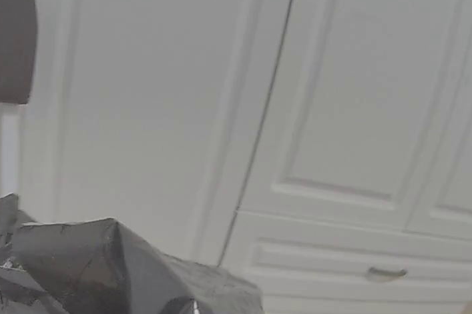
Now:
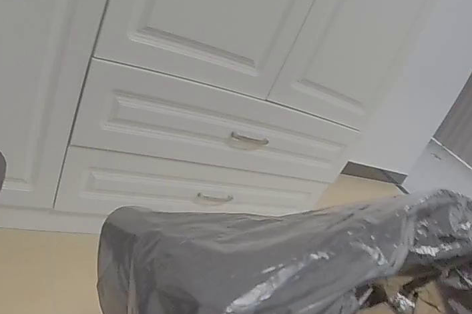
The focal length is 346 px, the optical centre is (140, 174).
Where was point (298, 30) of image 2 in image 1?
[432, 158]
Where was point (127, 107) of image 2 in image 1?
[270, 252]
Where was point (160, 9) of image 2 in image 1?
[301, 159]
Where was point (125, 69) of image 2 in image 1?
[269, 218]
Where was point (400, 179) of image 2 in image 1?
out of view
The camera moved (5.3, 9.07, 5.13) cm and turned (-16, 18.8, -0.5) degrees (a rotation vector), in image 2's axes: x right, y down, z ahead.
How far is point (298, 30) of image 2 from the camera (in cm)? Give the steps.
Match in image 1: (432, 158)
Lens distortion: too large to triangulate
Depth by eye ~ 65.0 cm
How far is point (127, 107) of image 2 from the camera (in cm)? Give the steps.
Match in image 1: (270, 252)
Lens distortion: too large to triangulate
Depth by eye ~ 66.2 cm
